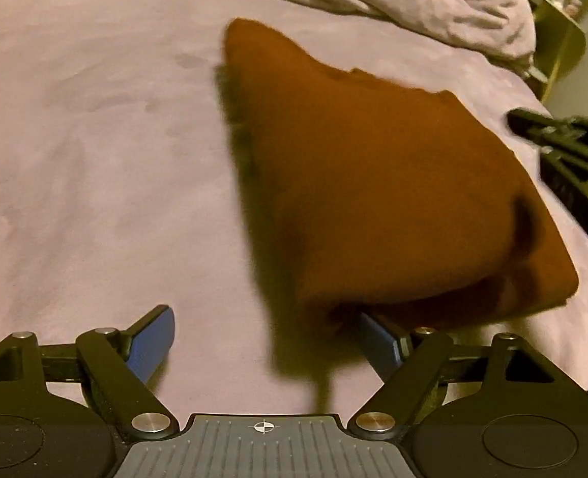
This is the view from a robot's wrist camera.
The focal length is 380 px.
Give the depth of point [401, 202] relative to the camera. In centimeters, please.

approximately 15.6cm

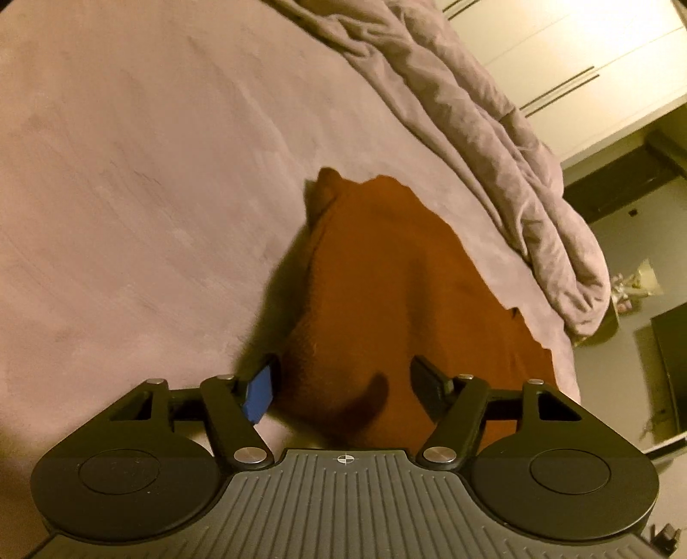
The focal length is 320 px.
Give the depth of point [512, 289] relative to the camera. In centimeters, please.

approximately 48.2cm

